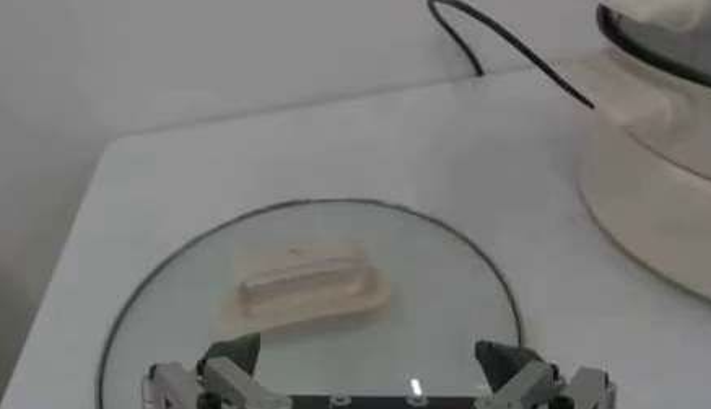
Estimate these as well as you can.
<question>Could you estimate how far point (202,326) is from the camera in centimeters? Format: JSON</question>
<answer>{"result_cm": 36.5}</answer>
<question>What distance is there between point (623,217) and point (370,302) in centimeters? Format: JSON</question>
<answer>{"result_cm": 19.5}</answer>
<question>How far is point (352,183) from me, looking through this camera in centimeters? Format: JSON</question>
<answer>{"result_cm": 49.7}</answer>
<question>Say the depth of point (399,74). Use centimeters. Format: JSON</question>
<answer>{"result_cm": 64.3}</answer>
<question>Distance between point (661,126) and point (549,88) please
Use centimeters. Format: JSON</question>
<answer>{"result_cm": 31.6}</answer>
